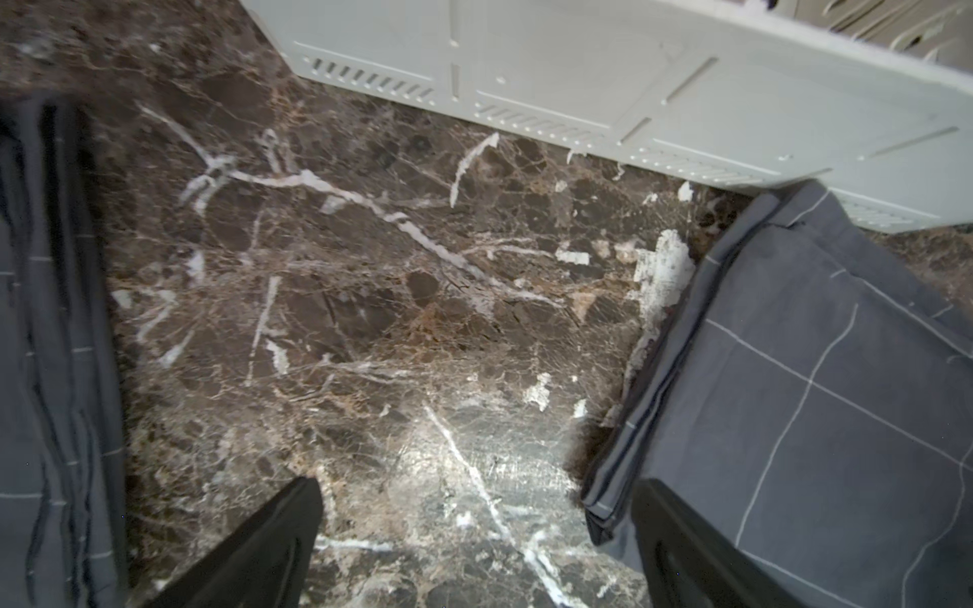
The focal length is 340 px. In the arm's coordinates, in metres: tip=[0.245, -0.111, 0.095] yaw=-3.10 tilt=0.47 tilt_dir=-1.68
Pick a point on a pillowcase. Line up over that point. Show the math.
Pillowcase: at (822, 379)
Where the gripper would land: (466, 404)
Offset right in the image ≈ 0.200 m
Offset up in the image ≈ 0.009 m
Image right, in the arm's axes = (cos(yaw), sin(yaw)) = (cos(-3.10), sin(-3.10)) = (-0.999, -0.042)
Image up, in the arm's axes = (-sin(yaw), cos(yaw)) = (0.042, -0.999)
Move = offset right * image right + offset up * image up = 0.200 * (-0.999, -0.042) + 0.009 * (0.042, -0.999) = (-0.199, -0.017) m
New position = tip + move = (0.245, -0.111) + (-0.199, -0.017) = (0.046, -0.128) m
Length of the move = sqrt((-0.199)^2 + (-0.017)^2) = 0.200 m
Lined up to begin with (within 0.02 m)? 0.200 >= 0.02, so no
